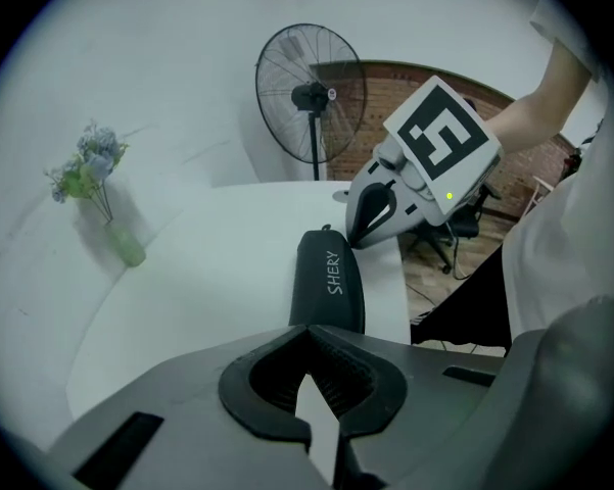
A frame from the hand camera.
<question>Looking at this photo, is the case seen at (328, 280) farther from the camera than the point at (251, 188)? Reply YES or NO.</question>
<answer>NO</answer>
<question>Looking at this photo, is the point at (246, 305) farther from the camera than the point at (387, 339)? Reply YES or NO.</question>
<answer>YES</answer>
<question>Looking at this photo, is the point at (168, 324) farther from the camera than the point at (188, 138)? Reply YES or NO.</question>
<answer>NO</answer>
